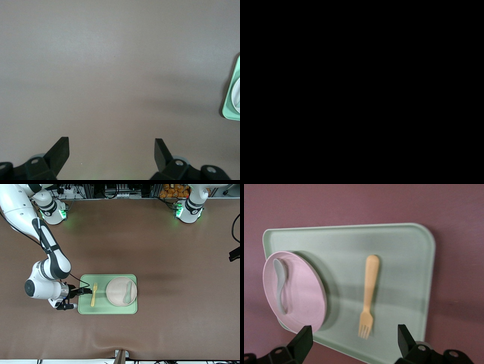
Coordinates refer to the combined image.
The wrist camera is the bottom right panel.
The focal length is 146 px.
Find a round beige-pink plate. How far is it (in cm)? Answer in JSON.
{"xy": [304, 296], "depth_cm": 33.6}
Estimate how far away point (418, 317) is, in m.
0.229
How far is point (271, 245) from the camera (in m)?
0.354
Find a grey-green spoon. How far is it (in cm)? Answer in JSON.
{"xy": [281, 285], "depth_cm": 33.8}
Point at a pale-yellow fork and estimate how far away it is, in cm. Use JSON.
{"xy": [369, 296], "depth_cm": 25.7}
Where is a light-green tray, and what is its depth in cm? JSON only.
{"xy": [401, 259], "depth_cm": 21.9}
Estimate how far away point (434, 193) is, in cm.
18.3
